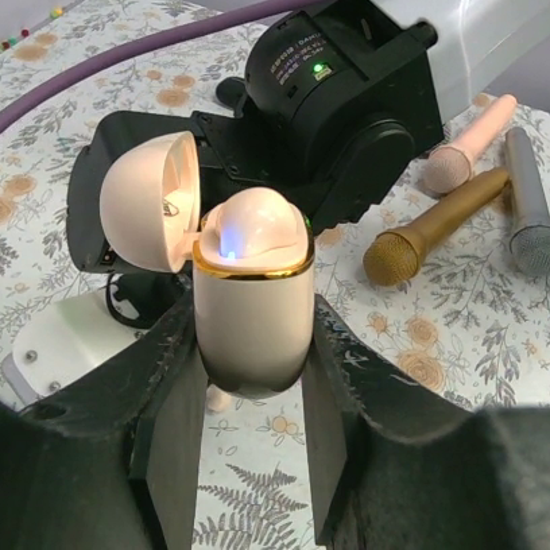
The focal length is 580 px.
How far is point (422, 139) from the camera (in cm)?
25.2
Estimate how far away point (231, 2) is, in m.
0.902
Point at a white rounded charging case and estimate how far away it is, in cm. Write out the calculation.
Position in the image: (248, 250)
Opposite edges: (142, 145), (304, 360)
Size in the image = √((304 − 142)² + (360 − 145)²) = 269 px
Physical size ≈ 4.8 cm
Depth = focal length × physical size / size in the image = 580 × 4.8 / 269 = 10.3 cm
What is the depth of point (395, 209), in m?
0.614
